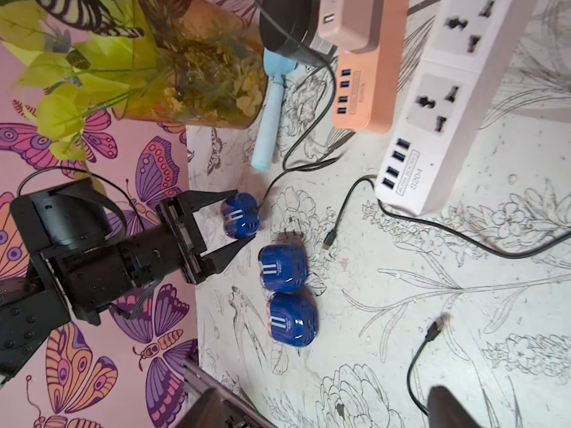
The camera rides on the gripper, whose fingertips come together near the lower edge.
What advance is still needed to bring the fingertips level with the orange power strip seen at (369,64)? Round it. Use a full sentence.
Projected onto the approach axis, the distance from the fingertips to the orange power strip seen at (369,64) comes to 9 in.
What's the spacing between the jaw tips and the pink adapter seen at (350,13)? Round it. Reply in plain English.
Straight-line range from the fingertips to the pink adapter seen at (350,13): 10 in.
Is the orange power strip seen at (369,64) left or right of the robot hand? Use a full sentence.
Relative to the gripper, the orange power strip seen at (369,64) is on the right.
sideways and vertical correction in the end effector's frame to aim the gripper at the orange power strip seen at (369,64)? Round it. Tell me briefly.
Go 1 in to the right and 3 in up.
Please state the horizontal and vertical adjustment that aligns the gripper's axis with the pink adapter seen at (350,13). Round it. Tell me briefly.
Move 1 in to the right and 4 in up.
